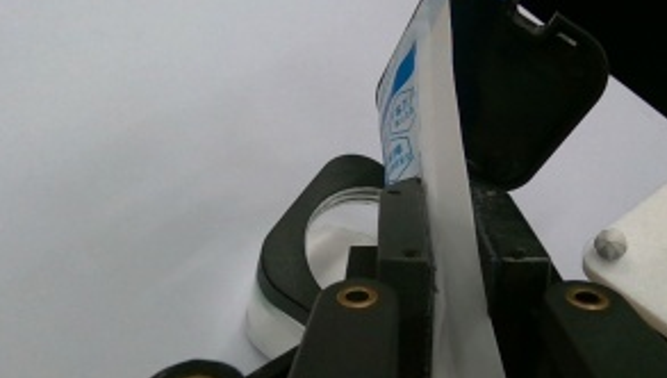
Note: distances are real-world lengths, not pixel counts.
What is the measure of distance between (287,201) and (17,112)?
0.147 m

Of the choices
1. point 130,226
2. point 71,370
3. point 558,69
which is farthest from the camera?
point 130,226

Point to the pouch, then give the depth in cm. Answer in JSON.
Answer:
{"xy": [445, 169], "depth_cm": 10.4}

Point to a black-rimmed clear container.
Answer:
(297,249)

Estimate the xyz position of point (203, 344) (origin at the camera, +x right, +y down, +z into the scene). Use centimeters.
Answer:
(-5.9, 7.2, 23.3)

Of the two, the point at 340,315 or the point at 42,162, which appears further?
the point at 42,162

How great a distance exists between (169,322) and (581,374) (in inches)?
8.32

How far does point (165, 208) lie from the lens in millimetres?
268

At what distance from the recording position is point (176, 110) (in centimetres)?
30.6

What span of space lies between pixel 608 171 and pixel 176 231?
31.7 cm

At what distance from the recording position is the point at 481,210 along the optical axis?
0.097m

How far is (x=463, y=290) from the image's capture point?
0.085m

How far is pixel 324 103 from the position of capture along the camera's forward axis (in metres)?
0.336

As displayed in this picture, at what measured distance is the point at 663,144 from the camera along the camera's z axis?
40.8 centimetres

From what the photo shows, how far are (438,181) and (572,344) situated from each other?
0.049m

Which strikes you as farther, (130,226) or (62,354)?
(130,226)

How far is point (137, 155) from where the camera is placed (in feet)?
0.925

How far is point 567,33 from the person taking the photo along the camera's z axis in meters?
0.162

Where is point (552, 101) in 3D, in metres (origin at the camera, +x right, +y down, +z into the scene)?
(0.080, -0.032, 0.174)
